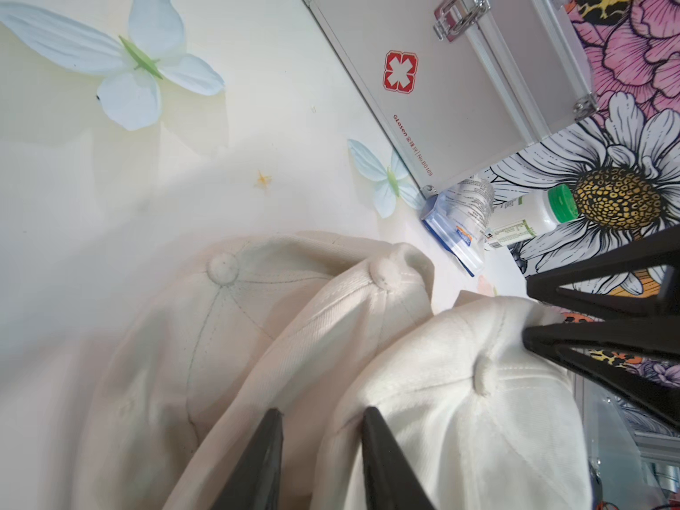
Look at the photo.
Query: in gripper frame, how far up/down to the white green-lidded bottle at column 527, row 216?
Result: Down: 31 mm
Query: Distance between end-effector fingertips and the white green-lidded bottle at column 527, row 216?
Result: Roughly 362 mm
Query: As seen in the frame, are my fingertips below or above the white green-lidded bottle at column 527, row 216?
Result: Below
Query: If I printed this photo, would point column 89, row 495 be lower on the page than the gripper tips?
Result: Yes
